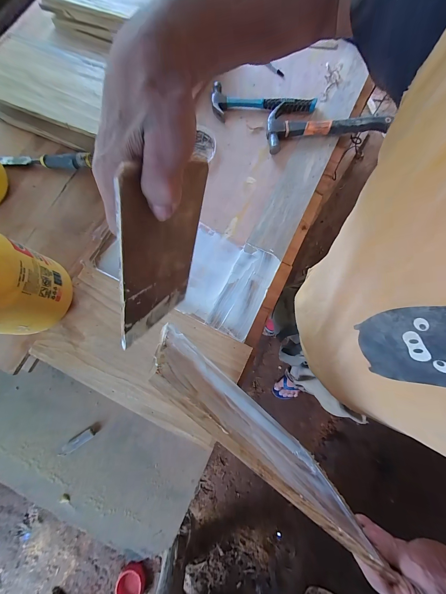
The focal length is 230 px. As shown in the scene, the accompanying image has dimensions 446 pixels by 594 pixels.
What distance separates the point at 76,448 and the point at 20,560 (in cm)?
141.0

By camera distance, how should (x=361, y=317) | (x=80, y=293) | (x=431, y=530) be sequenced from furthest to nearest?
(x=431, y=530)
(x=80, y=293)
(x=361, y=317)

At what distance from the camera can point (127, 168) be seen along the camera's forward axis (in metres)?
0.146

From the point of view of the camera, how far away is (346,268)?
26.9 cm

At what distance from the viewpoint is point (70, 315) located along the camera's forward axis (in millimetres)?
486

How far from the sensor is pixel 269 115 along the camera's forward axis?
0.584 m

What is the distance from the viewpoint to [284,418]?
3.851 feet

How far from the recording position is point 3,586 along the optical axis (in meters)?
1.170

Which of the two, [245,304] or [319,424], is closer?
[245,304]

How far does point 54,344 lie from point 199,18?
54.0 centimetres

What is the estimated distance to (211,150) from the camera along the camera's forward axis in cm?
58.9

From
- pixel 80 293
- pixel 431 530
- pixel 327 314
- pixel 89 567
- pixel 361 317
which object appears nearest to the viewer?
pixel 361 317

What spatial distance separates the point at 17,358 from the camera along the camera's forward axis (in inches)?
18.44

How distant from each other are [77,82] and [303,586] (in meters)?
1.856

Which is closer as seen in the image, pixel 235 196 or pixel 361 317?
pixel 361 317

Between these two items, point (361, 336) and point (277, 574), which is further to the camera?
point (277, 574)

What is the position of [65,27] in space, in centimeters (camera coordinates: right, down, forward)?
(-43.1, -73.9, 63.1)

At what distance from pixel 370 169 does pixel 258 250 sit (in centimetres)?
159.9

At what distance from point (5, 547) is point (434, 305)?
6.871 feet

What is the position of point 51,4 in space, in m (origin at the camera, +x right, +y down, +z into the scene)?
(-0.452, -0.771, 0.607)

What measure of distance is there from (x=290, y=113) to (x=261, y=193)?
250 mm

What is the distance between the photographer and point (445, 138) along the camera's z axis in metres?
0.155

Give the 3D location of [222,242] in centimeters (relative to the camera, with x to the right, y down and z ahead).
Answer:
(-0.1, -12.7, 53.9)
